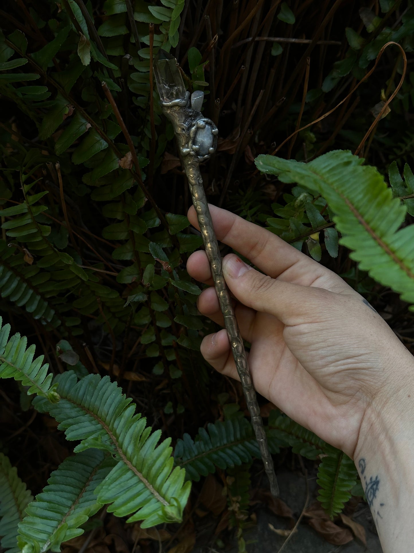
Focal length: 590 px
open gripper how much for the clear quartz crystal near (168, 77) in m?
0.014 m.
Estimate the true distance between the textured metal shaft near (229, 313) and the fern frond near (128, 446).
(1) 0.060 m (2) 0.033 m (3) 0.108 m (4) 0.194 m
(3) 0.108 m
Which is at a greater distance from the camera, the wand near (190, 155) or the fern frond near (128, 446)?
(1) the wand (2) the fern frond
(1) the wand
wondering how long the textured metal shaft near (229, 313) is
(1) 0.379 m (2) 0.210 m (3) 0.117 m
(2) 0.210 m
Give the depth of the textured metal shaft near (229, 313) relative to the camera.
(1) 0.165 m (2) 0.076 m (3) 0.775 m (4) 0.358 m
(4) 0.358 m
